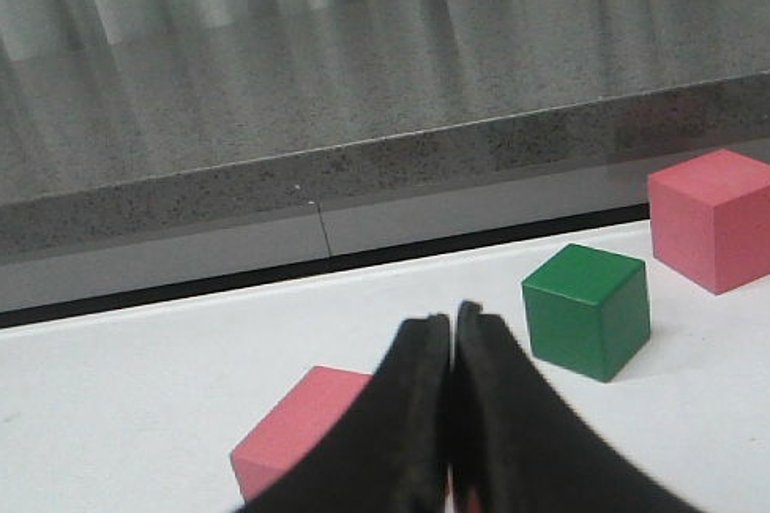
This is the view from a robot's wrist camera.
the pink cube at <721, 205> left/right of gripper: Right.
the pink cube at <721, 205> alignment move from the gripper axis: Right by 6 inches and down by 4 inches.
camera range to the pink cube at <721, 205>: 17 inches.
